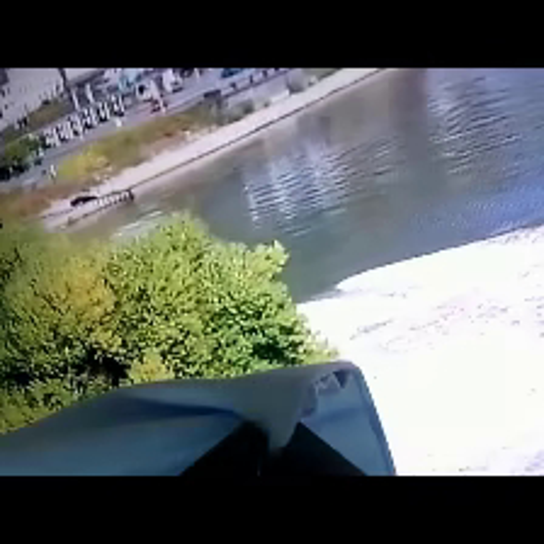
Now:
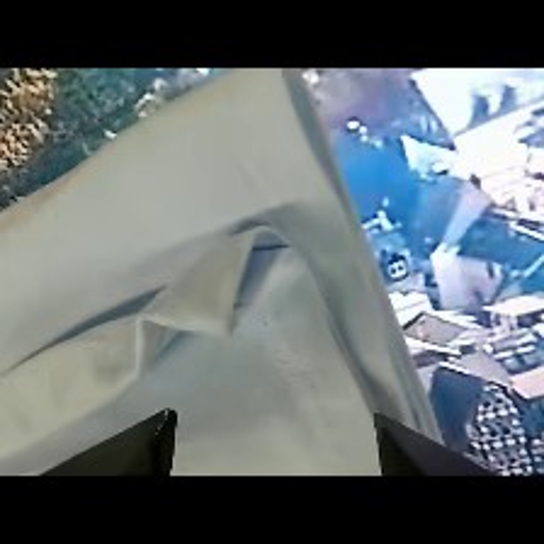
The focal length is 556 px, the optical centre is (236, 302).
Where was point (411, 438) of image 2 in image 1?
on the gripper
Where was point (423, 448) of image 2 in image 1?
on the gripper
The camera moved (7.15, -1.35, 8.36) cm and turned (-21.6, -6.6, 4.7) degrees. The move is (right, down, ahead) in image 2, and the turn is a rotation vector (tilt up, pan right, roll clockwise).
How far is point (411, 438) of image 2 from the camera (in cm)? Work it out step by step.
In image 1: it moves with the camera, so can't triangulate
Depth by eye ~ 16.6 cm
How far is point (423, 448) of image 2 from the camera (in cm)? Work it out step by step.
In image 1: it moves with the camera, so can't triangulate
Depth by eye ~ 15.7 cm
